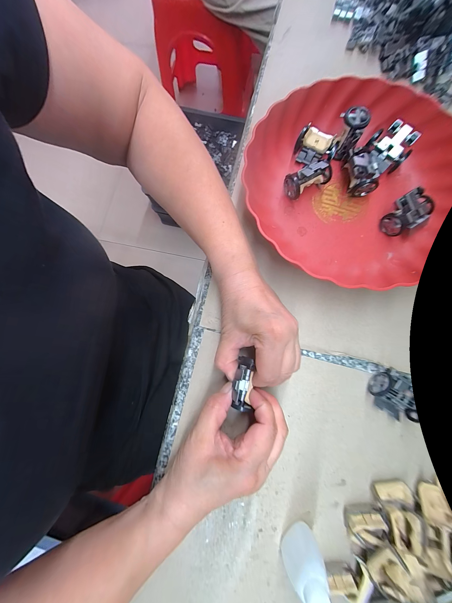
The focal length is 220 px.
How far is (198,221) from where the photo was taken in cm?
21.6

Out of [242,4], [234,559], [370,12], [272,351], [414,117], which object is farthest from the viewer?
[242,4]

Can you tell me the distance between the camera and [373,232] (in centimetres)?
27.3

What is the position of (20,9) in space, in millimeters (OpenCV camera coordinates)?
(-108, -153, 117)

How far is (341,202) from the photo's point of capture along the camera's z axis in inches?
11.10

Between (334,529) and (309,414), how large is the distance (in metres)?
0.11

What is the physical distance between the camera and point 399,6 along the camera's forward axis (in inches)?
12.27

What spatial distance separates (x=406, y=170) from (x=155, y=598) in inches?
21.35

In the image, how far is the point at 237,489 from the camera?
0.17 m

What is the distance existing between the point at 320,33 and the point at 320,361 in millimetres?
470

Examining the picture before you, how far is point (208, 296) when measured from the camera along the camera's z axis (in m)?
0.26

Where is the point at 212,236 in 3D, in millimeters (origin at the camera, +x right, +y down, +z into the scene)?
(-13, -62, 214)

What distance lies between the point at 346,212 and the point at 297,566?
1.152ft

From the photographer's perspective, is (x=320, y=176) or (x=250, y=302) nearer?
(x=250, y=302)

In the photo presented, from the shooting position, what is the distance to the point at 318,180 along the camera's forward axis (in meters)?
0.27

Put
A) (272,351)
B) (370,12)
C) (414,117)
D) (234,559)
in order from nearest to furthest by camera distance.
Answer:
(272,351)
(234,559)
(414,117)
(370,12)

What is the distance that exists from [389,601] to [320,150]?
0.45 m

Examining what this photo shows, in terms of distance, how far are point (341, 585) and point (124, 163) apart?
45.8 centimetres

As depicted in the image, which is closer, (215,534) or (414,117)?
(215,534)

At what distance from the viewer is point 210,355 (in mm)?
249

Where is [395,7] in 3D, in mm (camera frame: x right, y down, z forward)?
(239, -416, 317)

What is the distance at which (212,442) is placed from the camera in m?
0.19

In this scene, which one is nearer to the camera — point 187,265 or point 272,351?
point 272,351
